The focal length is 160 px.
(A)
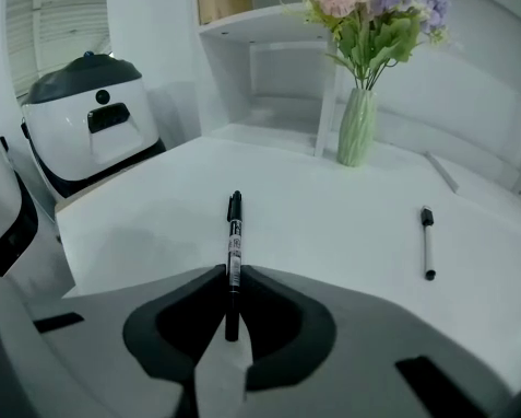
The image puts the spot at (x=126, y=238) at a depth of 14.6 cm.
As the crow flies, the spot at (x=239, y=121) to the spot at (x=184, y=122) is 45.7 cm.
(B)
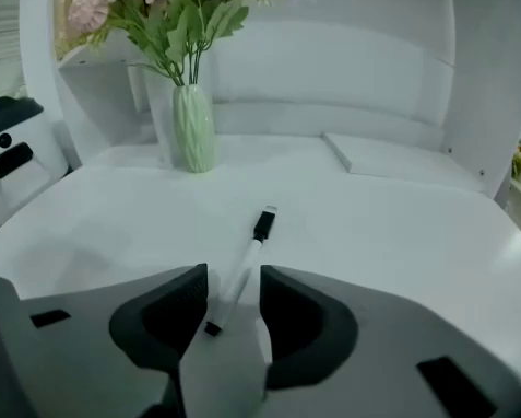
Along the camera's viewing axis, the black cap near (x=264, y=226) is 15.9 cm out.
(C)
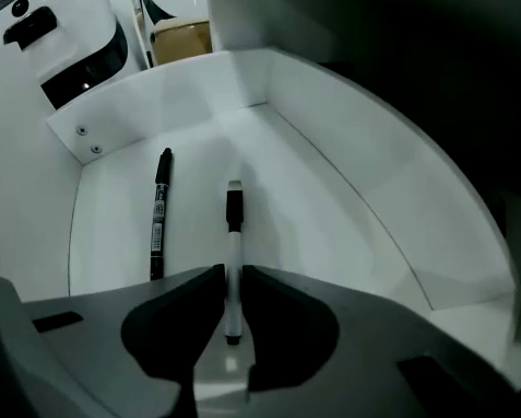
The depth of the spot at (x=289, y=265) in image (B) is 13.9 cm.
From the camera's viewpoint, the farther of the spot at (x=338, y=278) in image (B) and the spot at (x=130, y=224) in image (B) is the spot at (x=130, y=224) in image (B).
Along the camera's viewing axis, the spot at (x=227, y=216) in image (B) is 17.6 cm out.
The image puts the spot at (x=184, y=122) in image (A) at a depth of 72.9 cm.
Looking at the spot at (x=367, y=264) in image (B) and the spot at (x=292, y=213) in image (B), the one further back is the spot at (x=292, y=213) in image (B).
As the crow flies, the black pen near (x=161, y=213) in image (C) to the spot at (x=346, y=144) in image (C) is 18.9 cm.
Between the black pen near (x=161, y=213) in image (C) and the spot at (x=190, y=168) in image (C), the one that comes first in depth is the black pen near (x=161, y=213) in image (C).
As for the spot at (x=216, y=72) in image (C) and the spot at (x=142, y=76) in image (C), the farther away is the spot at (x=216, y=72) in image (C).
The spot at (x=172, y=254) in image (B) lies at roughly 13.6 cm from the camera.
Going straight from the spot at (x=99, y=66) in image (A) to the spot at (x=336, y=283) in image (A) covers 83.4 cm.
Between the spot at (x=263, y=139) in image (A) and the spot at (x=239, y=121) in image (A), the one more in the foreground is the spot at (x=263, y=139) in image (A).
